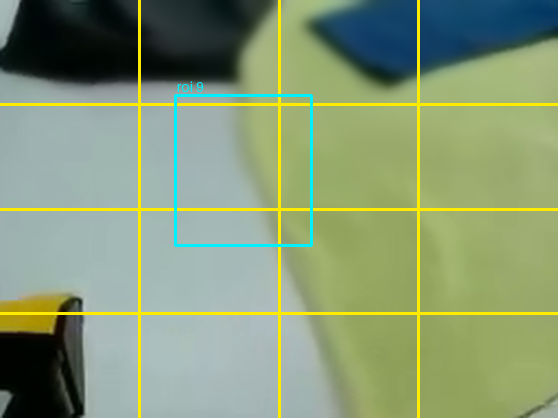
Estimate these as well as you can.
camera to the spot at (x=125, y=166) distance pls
about 25 centimetres
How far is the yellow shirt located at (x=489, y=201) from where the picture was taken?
about 24 centimetres
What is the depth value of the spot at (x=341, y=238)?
about 23 centimetres
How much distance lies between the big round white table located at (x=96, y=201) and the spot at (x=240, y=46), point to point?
about 15 centimetres
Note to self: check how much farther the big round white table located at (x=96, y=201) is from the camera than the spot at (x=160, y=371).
about 5 centimetres
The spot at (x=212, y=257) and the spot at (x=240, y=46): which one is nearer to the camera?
the spot at (x=212, y=257)
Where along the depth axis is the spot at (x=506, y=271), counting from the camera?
about 22 centimetres
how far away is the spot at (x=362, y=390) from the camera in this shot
about 19 centimetres
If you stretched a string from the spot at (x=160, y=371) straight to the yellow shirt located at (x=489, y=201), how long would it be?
about 19 centimetres
